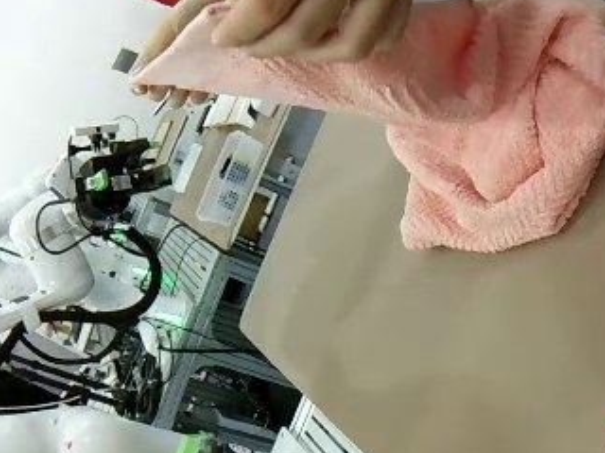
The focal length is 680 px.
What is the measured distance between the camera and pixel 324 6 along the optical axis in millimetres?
360

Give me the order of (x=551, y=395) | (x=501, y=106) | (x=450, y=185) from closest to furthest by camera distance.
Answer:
(x=551, y=395), (x=501, y=106), (x=450, y=185)

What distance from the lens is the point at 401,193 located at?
2.765ft

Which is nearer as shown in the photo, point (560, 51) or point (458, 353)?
point (560, 51)

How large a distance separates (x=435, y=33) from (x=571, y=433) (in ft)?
1.082

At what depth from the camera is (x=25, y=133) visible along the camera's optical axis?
10.897ft

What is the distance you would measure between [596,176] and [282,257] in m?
0.645

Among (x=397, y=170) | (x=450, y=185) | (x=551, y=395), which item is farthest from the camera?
(x=397, y=170)

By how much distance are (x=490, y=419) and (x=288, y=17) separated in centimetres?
36.9

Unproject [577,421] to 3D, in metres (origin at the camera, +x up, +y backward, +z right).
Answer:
(-0.143, -0.459, 0.199)

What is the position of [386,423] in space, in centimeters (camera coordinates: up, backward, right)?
(-20.1, -67.4, 8.3)

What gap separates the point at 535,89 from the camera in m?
0.551

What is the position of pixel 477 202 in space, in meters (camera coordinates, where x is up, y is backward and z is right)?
(0.022, -0.598, 0.155)

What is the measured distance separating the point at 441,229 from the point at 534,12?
9.31 inches

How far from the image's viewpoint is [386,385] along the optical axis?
27.61 inches

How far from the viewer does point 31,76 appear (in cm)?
330.0

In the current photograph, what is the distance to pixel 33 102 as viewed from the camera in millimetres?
3320

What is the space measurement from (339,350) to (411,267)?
151 millimetres

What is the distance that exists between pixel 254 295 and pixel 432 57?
0.709 meters

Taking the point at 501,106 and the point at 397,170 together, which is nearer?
the point at 501,106

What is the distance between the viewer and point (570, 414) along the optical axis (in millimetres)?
469

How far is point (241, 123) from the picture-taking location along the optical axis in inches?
87.20

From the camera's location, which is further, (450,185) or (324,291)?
(324,291)
